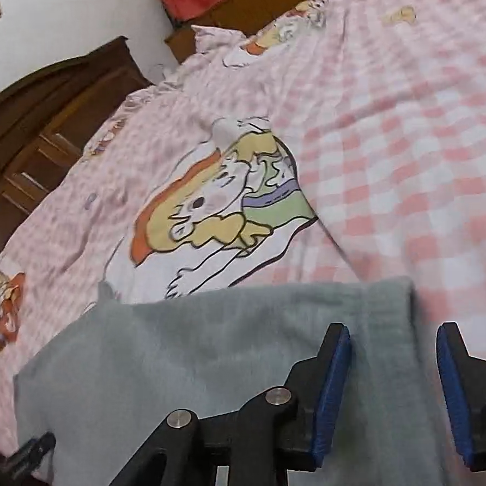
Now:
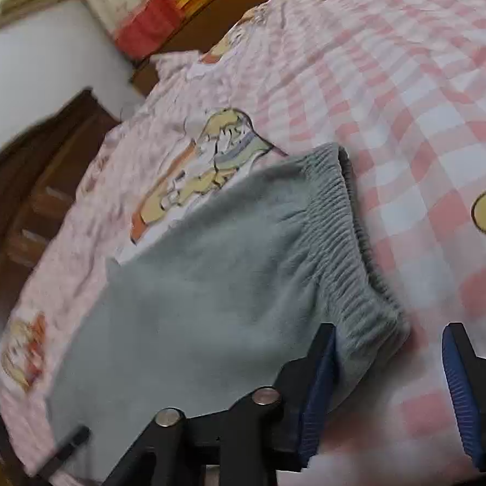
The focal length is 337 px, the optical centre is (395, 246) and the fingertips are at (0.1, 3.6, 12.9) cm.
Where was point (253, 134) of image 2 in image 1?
[295, 185]
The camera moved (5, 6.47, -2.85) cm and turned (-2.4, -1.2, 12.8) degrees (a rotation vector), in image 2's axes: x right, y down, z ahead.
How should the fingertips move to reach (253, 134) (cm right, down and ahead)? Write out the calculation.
In image 1: (295, 185)
Lens distortion: too large to triangulate
Depth ~ 28.9 cm
Right of the camera ~ -13.6 cm
Down from the camera ~ -10.7 cm
From the fingertips = (right, down, depth) - fingertips = (-13.6, -10.7, 28.9) - (0.1, 3.6, 12.9) = (-13.7, -14.3, 16.0) cm
Would closing now pinch that exact spot? no
